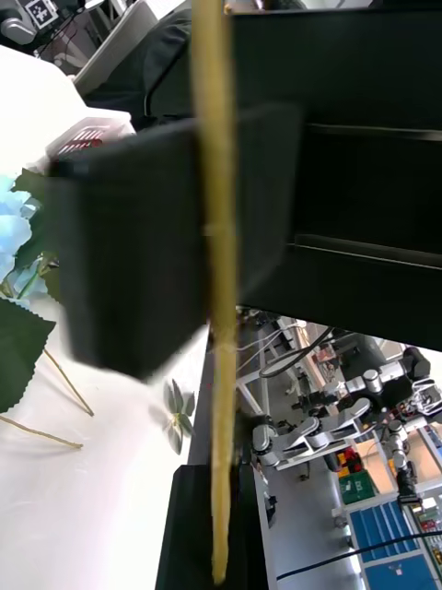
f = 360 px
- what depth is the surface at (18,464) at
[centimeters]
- Somewhere near 32.8 cm.
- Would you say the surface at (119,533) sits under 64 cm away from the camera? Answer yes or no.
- yes
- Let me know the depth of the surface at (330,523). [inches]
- Looks like 151.3 in.
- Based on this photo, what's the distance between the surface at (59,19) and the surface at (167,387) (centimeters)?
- Around 168.7 cm.
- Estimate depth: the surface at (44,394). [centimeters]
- About 38.9 cm from the camera.
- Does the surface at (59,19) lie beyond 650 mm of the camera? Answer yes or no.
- yes
